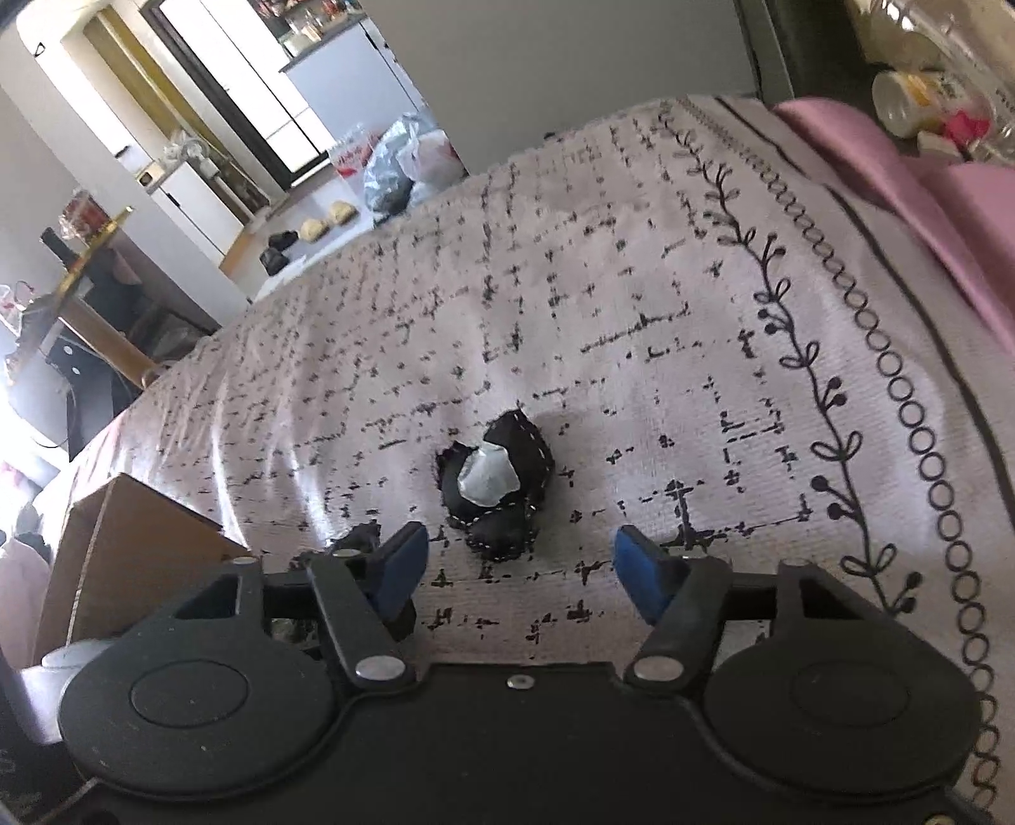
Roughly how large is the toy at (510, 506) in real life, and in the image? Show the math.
True size ≈ 4.6 cm
Edge pixels: (476, 447), (532, 543)
Size in the image = √((532 − 476)² + (543 − 447)²) = 111 px
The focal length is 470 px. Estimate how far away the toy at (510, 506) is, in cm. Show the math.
Depth = focal length × true size ÷ size in the image = 470 × 4.6 ÷ 111 = 19.5 cm
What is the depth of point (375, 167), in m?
1.387
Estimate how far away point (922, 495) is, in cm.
11.2
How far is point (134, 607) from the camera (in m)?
0.157
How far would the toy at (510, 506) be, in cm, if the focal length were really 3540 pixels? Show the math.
Depth = focal length × true size ÷ size in the image = 3540 × 4.6 ÷ 111 = 146.7 cm
